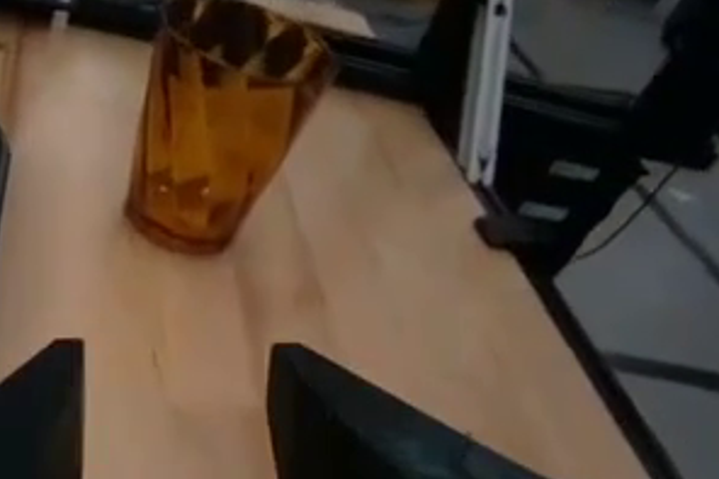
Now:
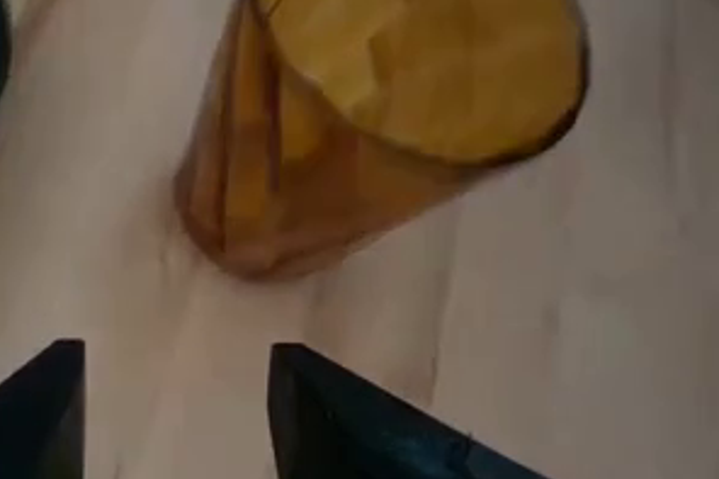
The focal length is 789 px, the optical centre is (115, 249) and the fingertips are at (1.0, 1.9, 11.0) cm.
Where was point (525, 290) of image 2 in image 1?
[353, 246]
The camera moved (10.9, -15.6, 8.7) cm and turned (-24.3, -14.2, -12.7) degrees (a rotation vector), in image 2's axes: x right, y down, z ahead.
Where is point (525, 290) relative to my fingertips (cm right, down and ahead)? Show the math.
Match in image 1: (353, 246)
Lens distortion: small
With the camera's turn undone = (353, 246) rotated by (24.3, 14.2, 12.7) degrees = (659, -40)
Parallax in y = -40 - 290 = -330 px
Pixels from centre = -40 - 249 = -289 px
Depth = (focal length × move down - pixels from centre × move ahead) / parallax = (789 × (-15.6) - (-289) × 8.7) / (-330) = (-12308.4 - (-2514.3)) / (-330) = -9794.1 / (-330) = 29.7 cm
Right of the camera ≈ 15.6 cm
Down from the camera ≈ 1.6 cm
Offset = (right, down, depth) - fingertips = (15.6, 1.6, 29.7) - (1.0, 1.9, 11.0) = (14.6, -0.3, 18.7) cm
Between the fingers? no
